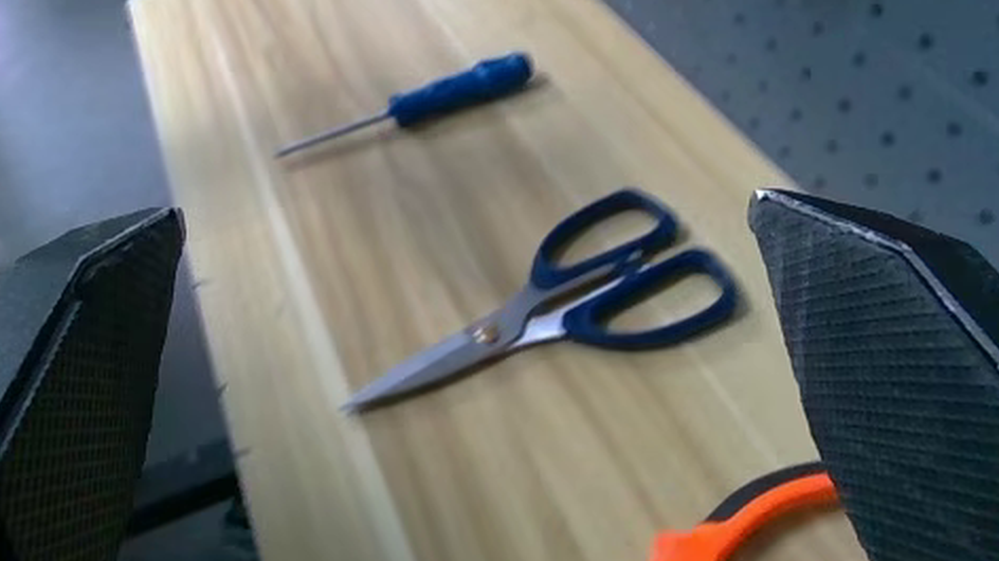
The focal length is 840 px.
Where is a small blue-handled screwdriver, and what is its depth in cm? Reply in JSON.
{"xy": [500, 77], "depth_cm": 48.5}
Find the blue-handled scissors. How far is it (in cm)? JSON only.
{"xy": [604, 284], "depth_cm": 38.0}
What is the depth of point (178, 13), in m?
0.599
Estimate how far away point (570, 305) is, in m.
0.373
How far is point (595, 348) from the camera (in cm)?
36.0
